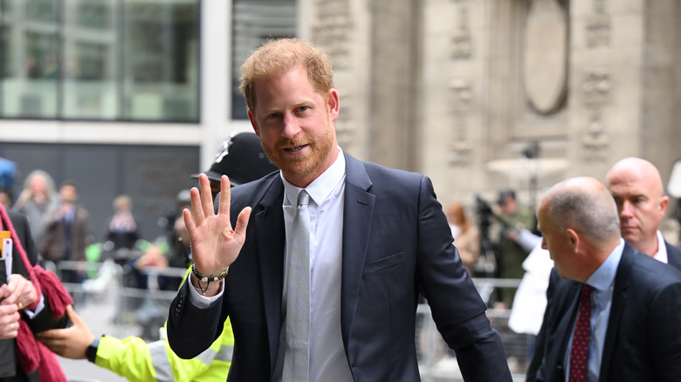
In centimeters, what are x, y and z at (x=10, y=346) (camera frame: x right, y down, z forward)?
(-133, 63, 378)

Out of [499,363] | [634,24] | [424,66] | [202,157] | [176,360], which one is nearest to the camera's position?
[499,363]

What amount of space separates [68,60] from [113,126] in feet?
8.68

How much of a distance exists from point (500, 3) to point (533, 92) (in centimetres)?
181

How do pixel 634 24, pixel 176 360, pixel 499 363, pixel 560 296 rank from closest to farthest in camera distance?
pixel 499 363, pixel 176 360, pixel 560 296, pixel 634 24

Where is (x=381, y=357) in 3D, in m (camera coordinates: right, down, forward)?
(0.12, 0.48, 2.69)

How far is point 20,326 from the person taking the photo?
3861 mm

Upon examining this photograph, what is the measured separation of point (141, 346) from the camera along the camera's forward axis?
3.62m

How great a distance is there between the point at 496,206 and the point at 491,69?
299 cm

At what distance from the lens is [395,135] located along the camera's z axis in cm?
1975

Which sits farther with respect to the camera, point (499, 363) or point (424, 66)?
point (424, 66)

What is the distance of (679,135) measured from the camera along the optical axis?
15758 millimetres

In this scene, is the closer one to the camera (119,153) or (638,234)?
(638,234)

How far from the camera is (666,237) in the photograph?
14.1 metres

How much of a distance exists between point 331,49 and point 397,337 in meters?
17.4

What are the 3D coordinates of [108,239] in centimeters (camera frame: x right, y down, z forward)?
(-463, 97, 1870)

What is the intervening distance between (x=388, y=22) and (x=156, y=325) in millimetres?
10689

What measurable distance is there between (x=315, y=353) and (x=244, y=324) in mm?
236

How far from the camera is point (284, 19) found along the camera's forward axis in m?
28.0

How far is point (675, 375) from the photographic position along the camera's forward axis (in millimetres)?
3420

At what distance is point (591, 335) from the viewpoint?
12.8 ft

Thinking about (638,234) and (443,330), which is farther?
(638,234)

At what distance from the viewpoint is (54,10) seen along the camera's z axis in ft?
96.0
